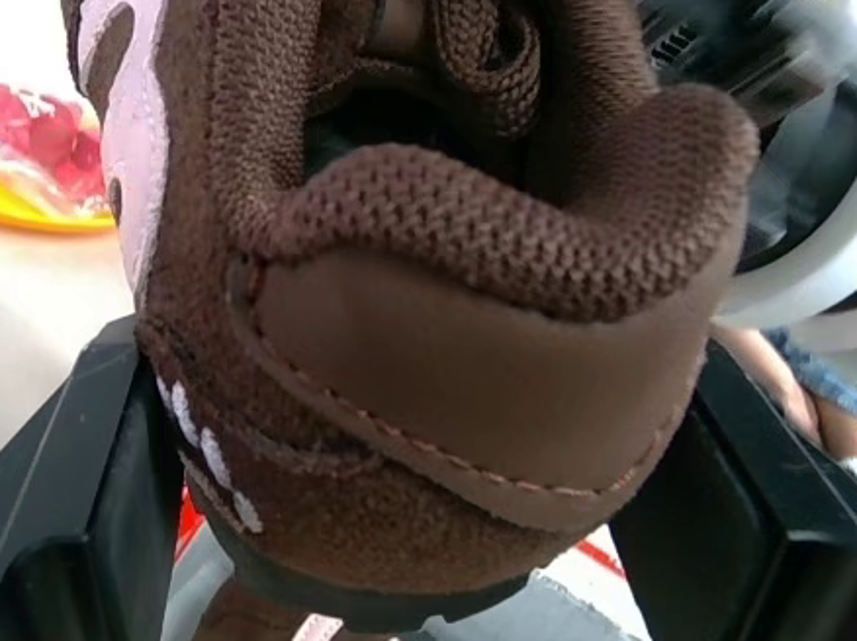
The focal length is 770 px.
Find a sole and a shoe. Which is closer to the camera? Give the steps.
Sole: pixel (370, 612), depth ≈ 7.5 cm
Shoe: pixel (431, 237), depth ≈ 5.3 cm
Compare the depths: 5.3 < 7.5
Answer: shoe
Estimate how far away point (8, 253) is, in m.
0.437
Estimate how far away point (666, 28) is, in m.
0.107
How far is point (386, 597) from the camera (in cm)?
7.1
